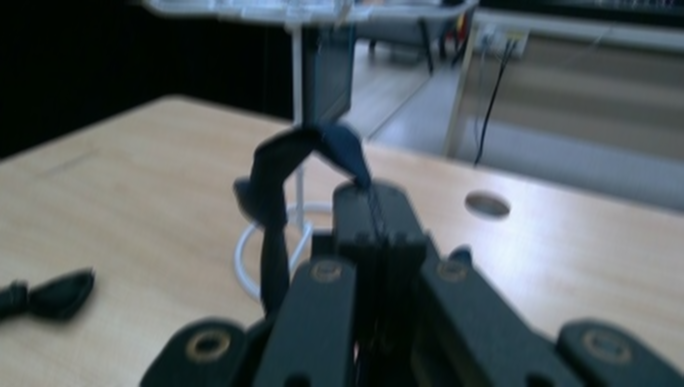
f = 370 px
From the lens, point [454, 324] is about 0.2 feet away.
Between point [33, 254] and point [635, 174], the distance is 7.4 feet.
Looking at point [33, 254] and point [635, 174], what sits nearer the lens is point [33, 254].
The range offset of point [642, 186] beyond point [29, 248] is 4.6 feet.
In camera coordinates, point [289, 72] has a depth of 4.8 feet.
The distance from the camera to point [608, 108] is 4.1 feet.
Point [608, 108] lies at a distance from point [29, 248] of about 5.0 feet.
